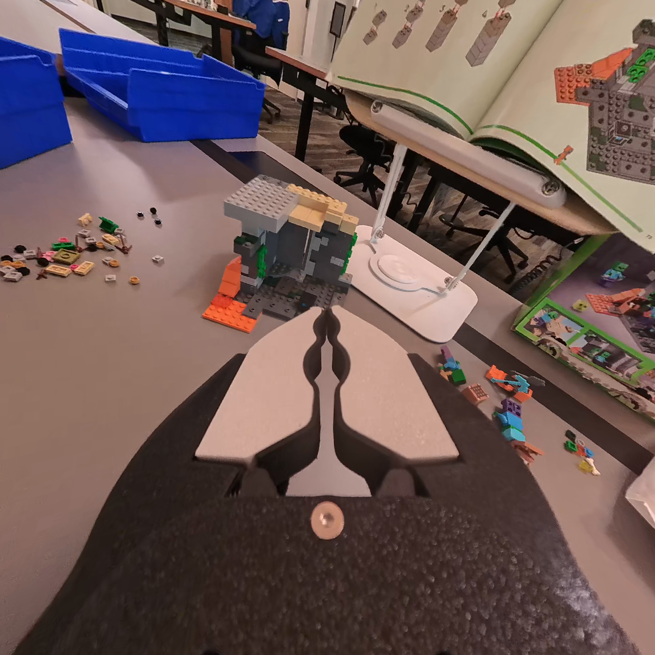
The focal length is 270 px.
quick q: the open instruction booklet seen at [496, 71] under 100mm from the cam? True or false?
false
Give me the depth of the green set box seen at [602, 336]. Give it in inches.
The green set box seen at [602, 336] sits about 12.7in away.
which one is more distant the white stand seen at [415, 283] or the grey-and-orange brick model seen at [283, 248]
The white stand is more distant.
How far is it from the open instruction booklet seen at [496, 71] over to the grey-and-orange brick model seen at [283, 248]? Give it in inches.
Approximately 9.9in.
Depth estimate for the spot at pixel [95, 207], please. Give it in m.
About 0.335m from the camera.
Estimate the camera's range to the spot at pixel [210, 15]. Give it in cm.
Close to 228.5cm.
